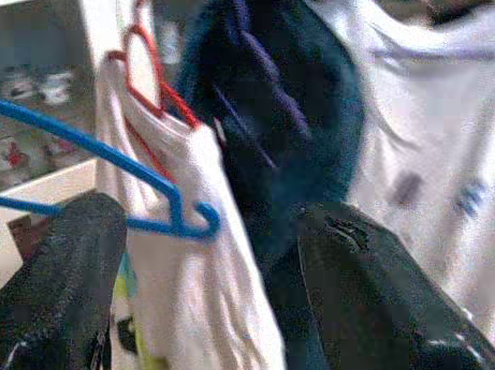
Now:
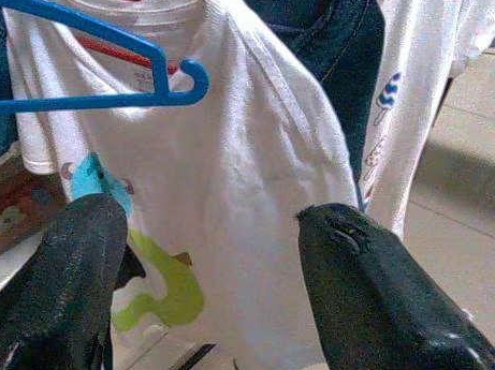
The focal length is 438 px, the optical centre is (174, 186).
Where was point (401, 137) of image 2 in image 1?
[482, 251]
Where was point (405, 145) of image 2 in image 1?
[487, 259]
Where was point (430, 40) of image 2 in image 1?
out of view
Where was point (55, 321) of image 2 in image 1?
on the gripper
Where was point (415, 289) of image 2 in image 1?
on the gripper
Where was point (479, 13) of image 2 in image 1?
out of view
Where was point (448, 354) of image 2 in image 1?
on the gripper
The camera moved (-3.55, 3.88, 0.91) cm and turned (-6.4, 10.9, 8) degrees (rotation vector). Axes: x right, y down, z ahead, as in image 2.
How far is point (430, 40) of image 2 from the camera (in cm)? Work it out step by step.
In image 1: out of view, so can't triangulate
Depth ≈ 54.3 cm
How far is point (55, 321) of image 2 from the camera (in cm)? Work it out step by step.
In image 1: it moves with the camera, so can't triangulate
Depth ≈ 6.2 cm
